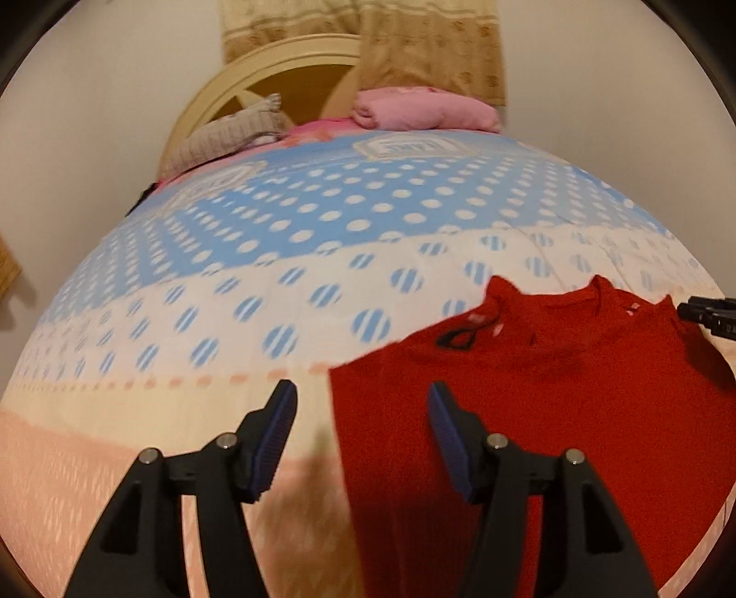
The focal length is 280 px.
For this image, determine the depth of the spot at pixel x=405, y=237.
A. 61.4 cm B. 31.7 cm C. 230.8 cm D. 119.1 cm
B. 31.7 cm

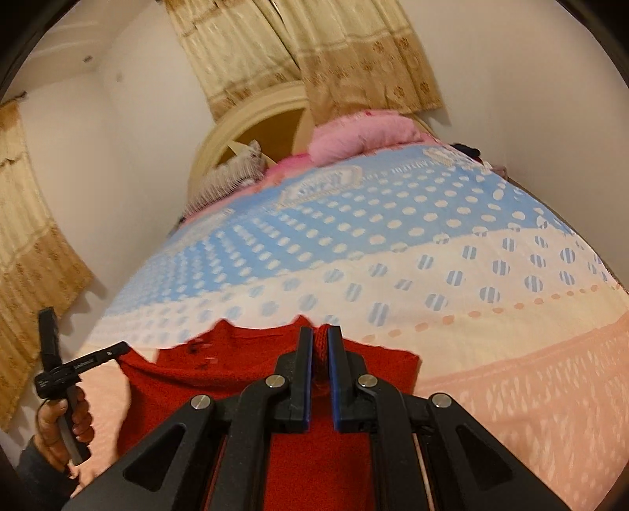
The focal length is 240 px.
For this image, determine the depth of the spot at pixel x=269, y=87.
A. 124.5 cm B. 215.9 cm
A. 124.5 cm

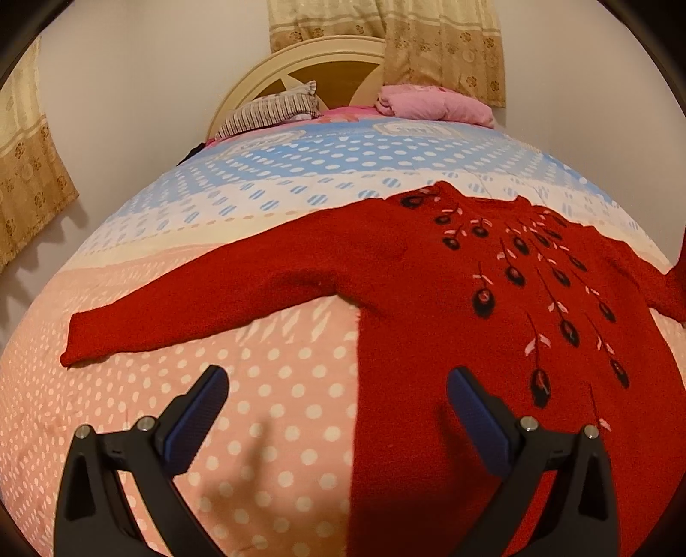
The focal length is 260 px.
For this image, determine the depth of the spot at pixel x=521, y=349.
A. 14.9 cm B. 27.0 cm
A. 14.9 cm

